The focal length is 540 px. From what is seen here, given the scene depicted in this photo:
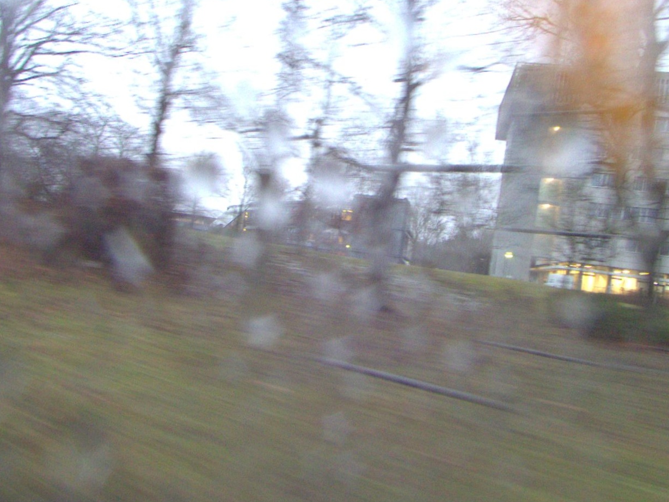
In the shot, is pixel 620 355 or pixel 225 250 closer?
pixel 620 355

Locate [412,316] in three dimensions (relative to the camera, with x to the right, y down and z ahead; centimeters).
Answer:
(214, 172, 1465)

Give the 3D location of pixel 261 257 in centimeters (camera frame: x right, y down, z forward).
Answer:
(-116, 10, 851)

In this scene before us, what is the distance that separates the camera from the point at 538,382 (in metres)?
7.45

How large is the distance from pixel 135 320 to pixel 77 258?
10.8 feet

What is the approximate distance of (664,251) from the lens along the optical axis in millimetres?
13616

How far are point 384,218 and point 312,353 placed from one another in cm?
777

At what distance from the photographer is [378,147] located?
2.80 meters

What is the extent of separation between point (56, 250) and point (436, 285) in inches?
562

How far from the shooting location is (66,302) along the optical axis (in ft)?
28.0

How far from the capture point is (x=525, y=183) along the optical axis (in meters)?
2.32

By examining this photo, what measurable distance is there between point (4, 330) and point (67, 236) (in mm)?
4811

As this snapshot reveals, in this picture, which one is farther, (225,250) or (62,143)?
(225,250)

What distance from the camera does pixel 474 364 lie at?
8.40 metres

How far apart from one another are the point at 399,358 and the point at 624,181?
4825 mm

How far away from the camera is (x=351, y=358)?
7.56 m

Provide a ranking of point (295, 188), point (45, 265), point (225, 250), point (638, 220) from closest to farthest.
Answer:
1. point (45, 265)
2. point (638, 220)
3. point (225, 250)
4. point (295, 188)

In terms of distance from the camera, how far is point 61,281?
967 centimetres

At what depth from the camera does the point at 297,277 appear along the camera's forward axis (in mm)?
17375

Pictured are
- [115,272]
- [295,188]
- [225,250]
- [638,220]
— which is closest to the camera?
[115,272]

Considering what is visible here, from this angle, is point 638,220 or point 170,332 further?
point 638,220

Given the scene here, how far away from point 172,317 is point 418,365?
3.95 metres

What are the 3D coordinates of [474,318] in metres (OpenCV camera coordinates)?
(4.52, 2.08, 17.21)
